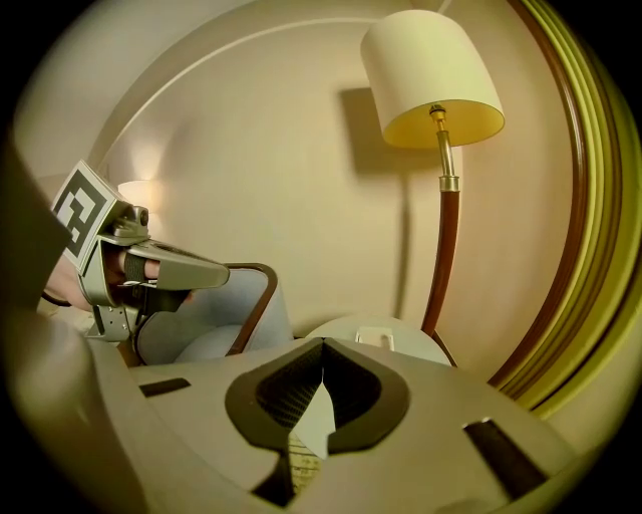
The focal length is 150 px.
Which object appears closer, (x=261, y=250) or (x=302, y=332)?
(x=261, y=250)

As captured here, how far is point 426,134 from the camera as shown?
0.422m

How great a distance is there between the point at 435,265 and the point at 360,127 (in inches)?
26.80

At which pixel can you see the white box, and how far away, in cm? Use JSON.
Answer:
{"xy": [374, 338], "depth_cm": 45.9}

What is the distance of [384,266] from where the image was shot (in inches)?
31.37

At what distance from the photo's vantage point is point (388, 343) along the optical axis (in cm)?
41.6

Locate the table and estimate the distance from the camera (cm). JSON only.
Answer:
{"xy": [410, 347], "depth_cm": 40.7}

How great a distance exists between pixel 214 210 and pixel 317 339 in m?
0.949

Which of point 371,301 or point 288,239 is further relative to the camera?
point 371,301

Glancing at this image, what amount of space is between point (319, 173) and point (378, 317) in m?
0.677

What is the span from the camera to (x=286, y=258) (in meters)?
0.816

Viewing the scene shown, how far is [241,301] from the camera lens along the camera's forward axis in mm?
772

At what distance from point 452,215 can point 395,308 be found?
68.5cm

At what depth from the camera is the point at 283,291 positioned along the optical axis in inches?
35.41

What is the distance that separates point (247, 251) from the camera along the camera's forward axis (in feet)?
2.686

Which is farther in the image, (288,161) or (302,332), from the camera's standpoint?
(302,332)

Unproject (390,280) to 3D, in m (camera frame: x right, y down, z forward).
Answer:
(0.396, 0.119, 0.826)

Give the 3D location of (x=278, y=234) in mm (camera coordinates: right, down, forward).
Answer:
(-230, -135, 768)

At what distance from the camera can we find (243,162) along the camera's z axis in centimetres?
63.5
